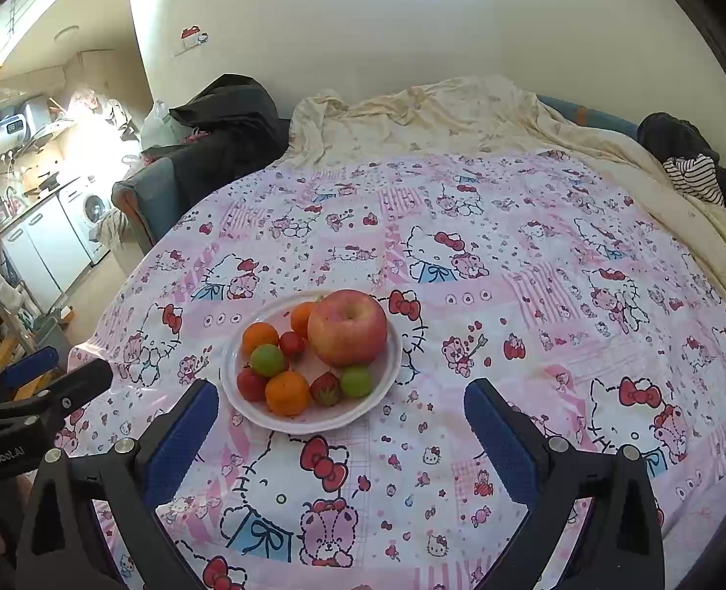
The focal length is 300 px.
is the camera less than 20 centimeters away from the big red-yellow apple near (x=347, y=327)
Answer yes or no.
No.
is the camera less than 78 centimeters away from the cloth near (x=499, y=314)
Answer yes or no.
Yes.
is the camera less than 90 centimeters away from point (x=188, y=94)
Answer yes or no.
No.
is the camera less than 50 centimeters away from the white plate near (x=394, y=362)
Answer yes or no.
Yes.
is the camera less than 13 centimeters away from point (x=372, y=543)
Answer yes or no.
No.
